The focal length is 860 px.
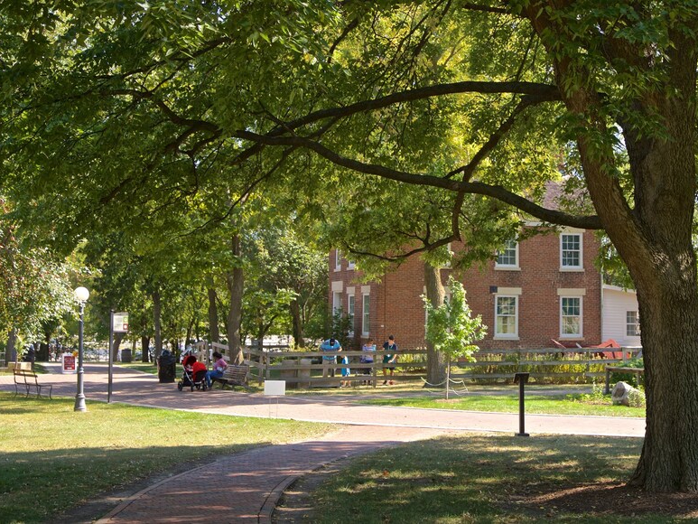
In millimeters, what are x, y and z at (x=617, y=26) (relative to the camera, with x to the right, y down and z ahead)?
(2789, -2446, 8868)

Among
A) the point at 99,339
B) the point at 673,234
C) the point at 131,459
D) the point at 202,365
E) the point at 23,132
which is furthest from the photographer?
the point at 99,339

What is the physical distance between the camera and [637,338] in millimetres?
38823

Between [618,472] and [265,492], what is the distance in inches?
169

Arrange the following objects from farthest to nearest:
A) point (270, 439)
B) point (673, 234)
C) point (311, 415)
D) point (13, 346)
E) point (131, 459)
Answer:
point (13, 346) > point (311, 415) > point (270, 439) > point (131, 459) > point (673, 234)

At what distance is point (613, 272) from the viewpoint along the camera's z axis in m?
15.5

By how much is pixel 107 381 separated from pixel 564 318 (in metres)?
19.8

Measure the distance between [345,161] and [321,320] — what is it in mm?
32685

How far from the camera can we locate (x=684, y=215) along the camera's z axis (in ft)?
29.5

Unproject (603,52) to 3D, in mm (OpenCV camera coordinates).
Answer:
(2641, -2168, 8849)

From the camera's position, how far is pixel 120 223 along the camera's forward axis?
11.4 metres

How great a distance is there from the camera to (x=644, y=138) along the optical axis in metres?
9.12

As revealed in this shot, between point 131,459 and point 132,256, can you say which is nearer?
point 131,459

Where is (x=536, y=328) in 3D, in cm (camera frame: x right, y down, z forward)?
(808, 286, 3678)

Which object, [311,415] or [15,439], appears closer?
[15,439]

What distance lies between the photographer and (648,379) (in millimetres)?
8959

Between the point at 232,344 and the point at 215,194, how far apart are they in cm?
1880

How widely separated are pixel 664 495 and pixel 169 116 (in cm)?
713

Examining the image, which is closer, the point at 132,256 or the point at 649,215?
the point at 649,215

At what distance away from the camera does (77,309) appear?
81.3 feet

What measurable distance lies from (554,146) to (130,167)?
8.29 meters

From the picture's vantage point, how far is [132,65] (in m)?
10.0

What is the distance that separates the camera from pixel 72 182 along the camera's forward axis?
11233 millimetres
